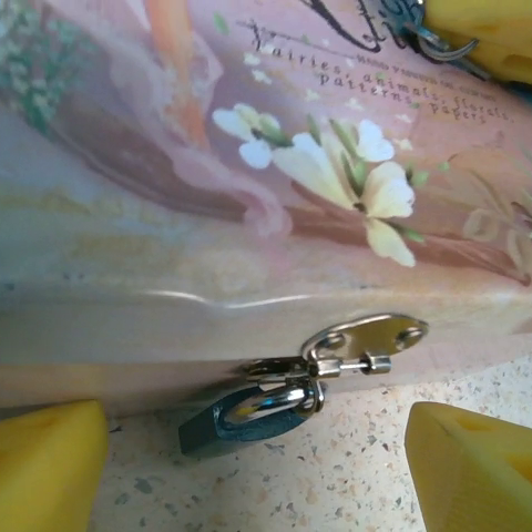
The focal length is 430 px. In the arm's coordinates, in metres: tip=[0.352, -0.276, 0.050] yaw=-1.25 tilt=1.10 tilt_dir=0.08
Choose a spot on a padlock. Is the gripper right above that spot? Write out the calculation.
Padlock: pixel (247, 417)
Spot straight below the gripper: (255, 423)
Offset right in the image ≈ -0.004 m
Offset up in the image ≈ 0.000 m
Image right, in the arm's axes = (cos(yaw), sin(yaw)) = (cos(-1.25), sin(-1.25)) = (0.315, -0.949)
Image up, in the arm's axes = (-sin(yaw), cos(yaw)) = (0.949, 0.315)
Move = offset right · image right + offset up · image up = -0.004 · (0.315, -0.949) + 0.000 · (0.949, 0.315) = (-0.001, 0.004) m
New position = tip + move = (0.352, -0.276) + (-0.001, 0.004) = (0.351, -0.272) m
Distance to move = √((-0.001)² + 0.004²) = 0.004 m
Lined up (within 0.02 m)? 0.004 < 0.02, so yes
